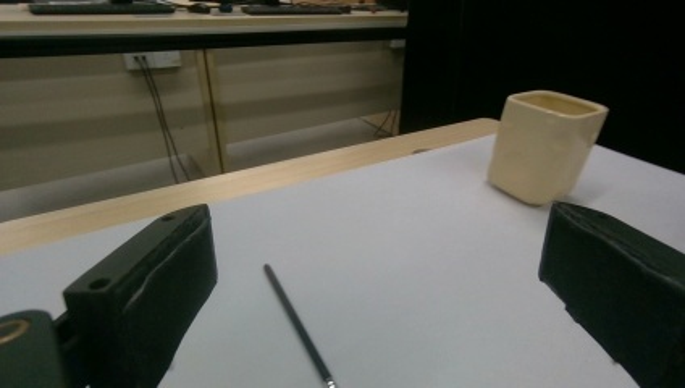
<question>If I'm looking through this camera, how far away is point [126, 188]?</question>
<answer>approx. 1.40 meters</answer>
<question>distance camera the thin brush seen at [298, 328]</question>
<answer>approx. 0.25 meters</answer>
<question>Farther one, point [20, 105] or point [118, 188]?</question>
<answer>point [118, 188]</answer>
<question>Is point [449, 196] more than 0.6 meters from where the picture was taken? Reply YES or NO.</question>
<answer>NO</answer>
